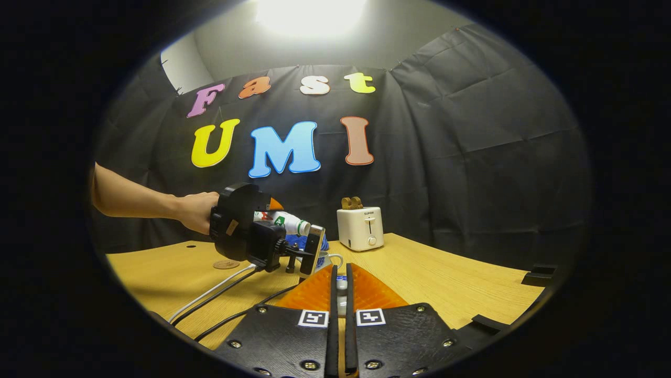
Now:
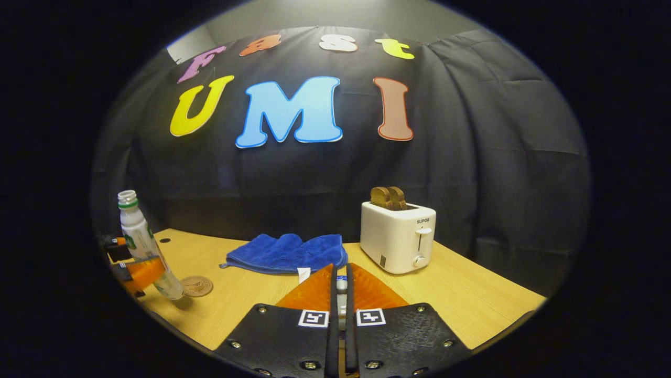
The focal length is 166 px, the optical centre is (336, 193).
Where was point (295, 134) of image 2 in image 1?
[289, 167]
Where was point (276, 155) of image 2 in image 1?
[277, 182]
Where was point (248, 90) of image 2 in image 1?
[253, 133]
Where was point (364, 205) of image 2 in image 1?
[338, 211]
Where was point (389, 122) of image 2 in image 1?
[353, 152]
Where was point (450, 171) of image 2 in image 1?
[405, 182]
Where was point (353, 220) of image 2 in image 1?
[333, 224]
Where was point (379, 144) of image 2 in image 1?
[348, 167]
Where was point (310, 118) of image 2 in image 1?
[298, 155]
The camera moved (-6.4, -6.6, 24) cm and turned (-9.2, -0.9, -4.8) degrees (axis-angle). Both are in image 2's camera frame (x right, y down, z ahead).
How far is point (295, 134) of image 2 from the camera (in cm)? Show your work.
Same point in image 1: (289, 167)
Lens distortion: too large to triangulate
Depth ≈ 49.6 cm
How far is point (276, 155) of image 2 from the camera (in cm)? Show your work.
Same point in image 1: (277, 182)
Lens distortion: too large to triangulate
Depth ≈ 49.7 cm
